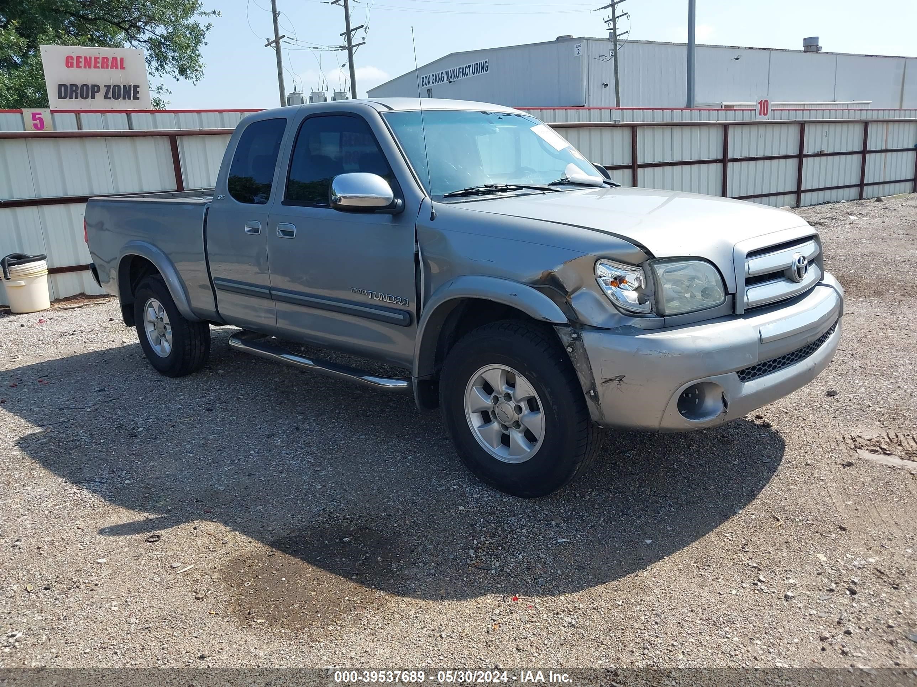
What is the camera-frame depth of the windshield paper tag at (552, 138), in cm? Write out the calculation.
Opposite edges: (536, 125), (565, 148)
Actual size across the line of sight ≈ 24.5 cm
Apparent size = √((565 − 536)² + (148 − 125)²) = 37 px
Focal length ≈ 760 px
Distance = focal length × actual size / apparent size = 760 × 24.5 / 37 = 503.2 cm
